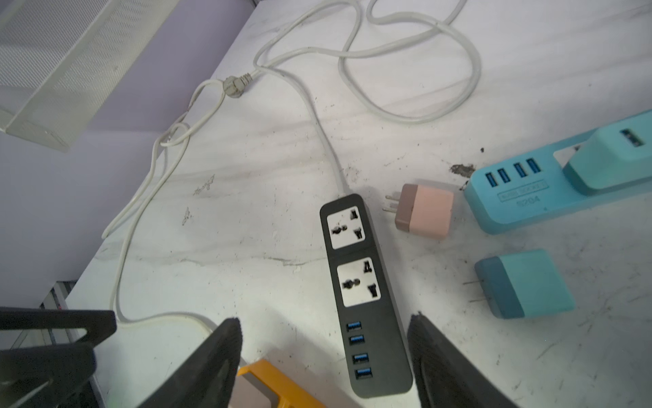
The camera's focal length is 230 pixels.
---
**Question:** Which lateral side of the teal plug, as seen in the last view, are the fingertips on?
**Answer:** left

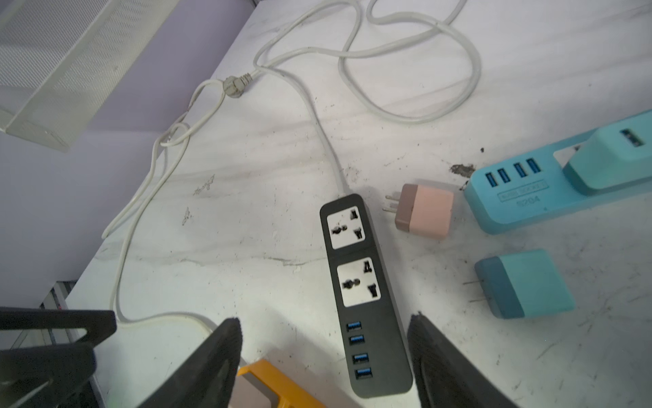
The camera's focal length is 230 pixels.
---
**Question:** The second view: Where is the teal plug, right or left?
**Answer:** right

